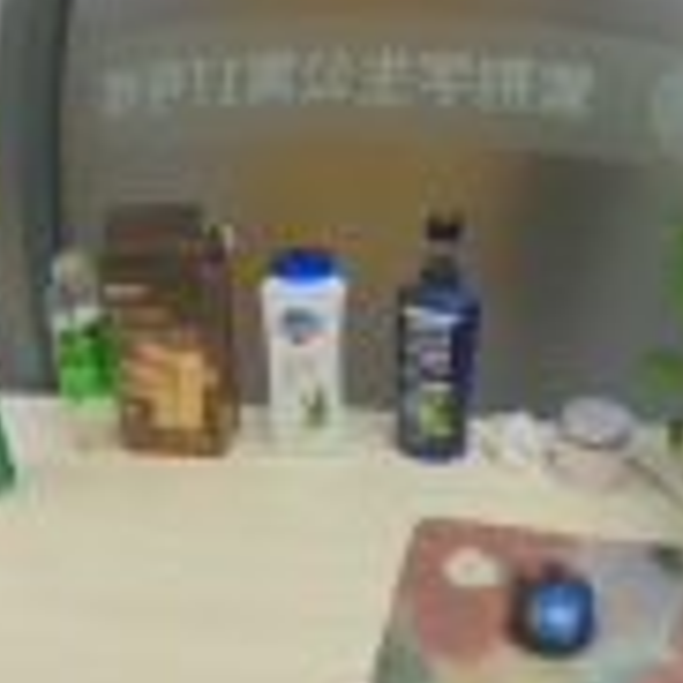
What is the depth value of the spot at pixel (536, 641)?
A) 400 millimetres B) 870 millimetres C) 590 millimetres D) 1282 millimetres
=> A
Say the depth of the spot at pixel (379, 656).
A) 952 millimetres B) 277 millimetres C) 631 millimetres D) 419 millimetres
=> D
Depth reading at the spot at pixel (499, 228)?
A) 1586 millimetres B) 163 millimetres C) 347 millimetres D) 742 millimetres
=> D
Could you estimate how far the spot at pixel (93, 86) is from the camera?
A) 759 millimetres B) 357 millimetres C) 1614 millimetres
=> A
Identify the one closer to the camera: the spot at pixel (281, 311) or the spot at pixel (303, 153).
A) the spot at pixel (281, 311) B) the spot at pixel (303, 153)
=> A
Give me the depth of the spot at pixel (48, 356).
A) 109 millimetres B) 429 millimetres C) 216 millimetres D) 850 millimetres
=> D
How far is the spot at pixel (281, 311) from the spot at pixel (499, 228)?
A) 289 millimetres B) 165 millimetres
=> A
